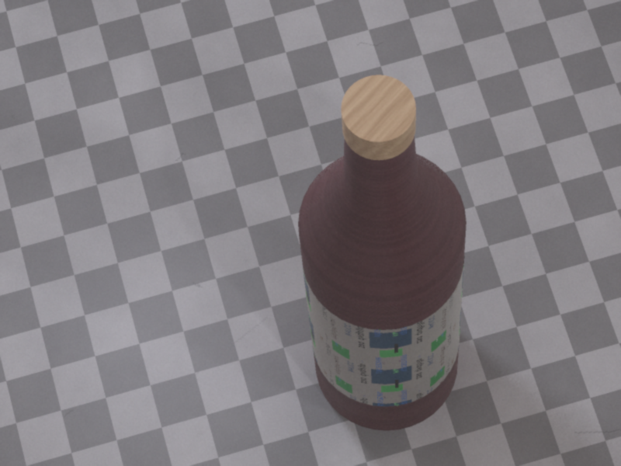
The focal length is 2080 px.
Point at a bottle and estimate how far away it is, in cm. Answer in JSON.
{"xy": [383, 266], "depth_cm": 91.0}
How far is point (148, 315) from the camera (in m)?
1.128
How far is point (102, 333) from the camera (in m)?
1.125
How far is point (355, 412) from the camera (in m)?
1.081
